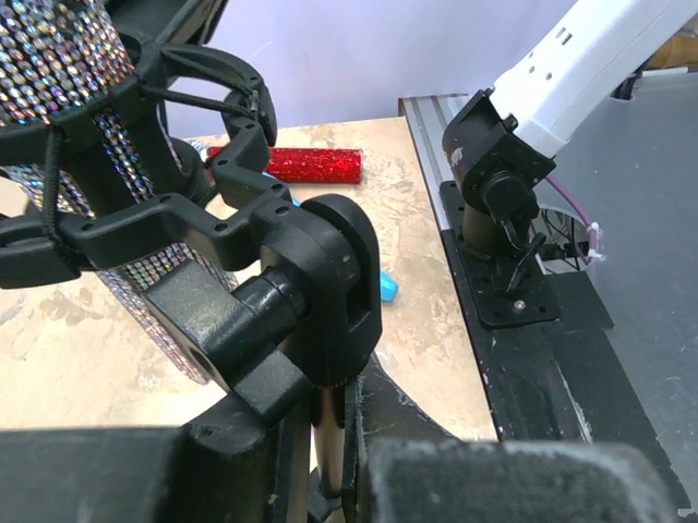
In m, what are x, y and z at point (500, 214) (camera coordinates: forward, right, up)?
(0.378, 0.123, 0.038)

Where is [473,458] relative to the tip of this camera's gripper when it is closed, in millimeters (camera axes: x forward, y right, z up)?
(-115, 15, 12)

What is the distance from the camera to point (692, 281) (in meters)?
0.426

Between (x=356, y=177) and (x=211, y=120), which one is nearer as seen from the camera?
(x=356, y=177)

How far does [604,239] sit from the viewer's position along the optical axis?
46.9 cm

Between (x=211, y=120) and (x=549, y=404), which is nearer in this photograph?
(x=549, y=404)

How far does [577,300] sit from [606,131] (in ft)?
0.947

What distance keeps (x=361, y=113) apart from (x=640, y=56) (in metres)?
0.425

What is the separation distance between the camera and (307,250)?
79 mm

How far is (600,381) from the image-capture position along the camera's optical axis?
0.368m

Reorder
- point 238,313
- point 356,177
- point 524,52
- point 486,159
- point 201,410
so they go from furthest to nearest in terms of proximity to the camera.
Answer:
1. point 524,52
2. point 356,177
3. point 201,410
4. point 486,159
5. point 238,313

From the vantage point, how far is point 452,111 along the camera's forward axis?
65.1 cm

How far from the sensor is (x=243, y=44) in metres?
0.602

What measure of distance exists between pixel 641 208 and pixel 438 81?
1.048 ft

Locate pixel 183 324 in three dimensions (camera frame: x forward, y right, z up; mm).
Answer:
(76, -27, -10)

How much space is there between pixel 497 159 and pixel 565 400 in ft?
0.640

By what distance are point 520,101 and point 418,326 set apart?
0.674 ft

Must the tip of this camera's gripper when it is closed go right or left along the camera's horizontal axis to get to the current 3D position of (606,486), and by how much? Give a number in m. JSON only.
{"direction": "right", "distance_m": 0.023}

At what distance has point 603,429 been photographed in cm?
34.3

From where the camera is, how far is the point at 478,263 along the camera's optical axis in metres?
0.453

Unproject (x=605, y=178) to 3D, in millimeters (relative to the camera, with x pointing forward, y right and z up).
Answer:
(532, 295, 96)

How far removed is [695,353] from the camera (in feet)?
1.240

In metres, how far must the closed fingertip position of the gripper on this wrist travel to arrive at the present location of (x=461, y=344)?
0.286

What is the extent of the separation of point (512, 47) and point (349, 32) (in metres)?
0.222

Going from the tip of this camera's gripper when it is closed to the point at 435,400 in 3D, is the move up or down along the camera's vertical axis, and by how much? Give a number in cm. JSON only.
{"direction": "down", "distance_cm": 8.7}

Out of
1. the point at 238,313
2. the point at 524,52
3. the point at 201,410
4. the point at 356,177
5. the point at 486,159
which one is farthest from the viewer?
the point at 524,52

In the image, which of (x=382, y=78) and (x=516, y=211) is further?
(x=382, y=78)
